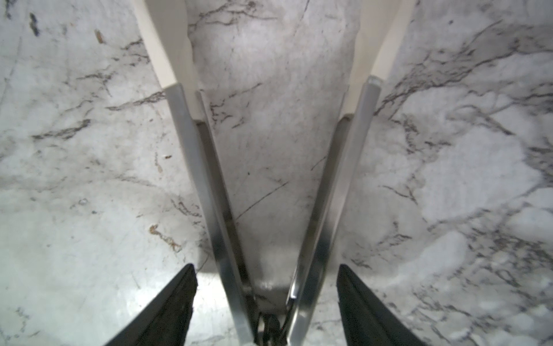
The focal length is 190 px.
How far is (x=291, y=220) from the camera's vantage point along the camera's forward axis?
9.8cm

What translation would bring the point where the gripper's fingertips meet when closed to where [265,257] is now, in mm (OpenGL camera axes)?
(-1, 6, -6)

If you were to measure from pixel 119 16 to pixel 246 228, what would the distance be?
111mm

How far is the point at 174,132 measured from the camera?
0.309 ft

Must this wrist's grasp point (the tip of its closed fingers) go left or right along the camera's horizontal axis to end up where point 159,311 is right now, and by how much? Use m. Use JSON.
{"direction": "left", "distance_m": 0.036}

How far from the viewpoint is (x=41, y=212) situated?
0.099 m

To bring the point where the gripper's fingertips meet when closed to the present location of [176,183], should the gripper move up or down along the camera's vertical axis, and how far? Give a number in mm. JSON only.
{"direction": "up", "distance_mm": 42}

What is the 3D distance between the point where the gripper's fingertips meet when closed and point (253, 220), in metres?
0.026

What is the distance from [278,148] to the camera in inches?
3.72

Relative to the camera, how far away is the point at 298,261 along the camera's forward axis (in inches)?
3.97

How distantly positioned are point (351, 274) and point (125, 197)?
0.113 metres

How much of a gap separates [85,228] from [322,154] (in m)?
0.126

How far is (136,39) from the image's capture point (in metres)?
0.090

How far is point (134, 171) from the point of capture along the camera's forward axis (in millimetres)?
96

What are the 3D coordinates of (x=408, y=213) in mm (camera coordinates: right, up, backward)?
(71, -22, -97)

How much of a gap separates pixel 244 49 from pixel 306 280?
0.099 meters

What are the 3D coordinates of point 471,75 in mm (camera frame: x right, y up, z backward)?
(95, 40, -90)

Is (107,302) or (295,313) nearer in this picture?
(295,313)

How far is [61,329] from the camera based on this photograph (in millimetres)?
106

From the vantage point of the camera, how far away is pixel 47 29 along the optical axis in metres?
0.090

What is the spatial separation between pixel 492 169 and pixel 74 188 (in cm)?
20.8

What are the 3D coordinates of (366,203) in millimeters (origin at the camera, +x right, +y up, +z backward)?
(49, -17, -97)

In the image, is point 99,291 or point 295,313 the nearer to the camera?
point 295,313

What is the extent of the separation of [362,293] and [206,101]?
100 mm
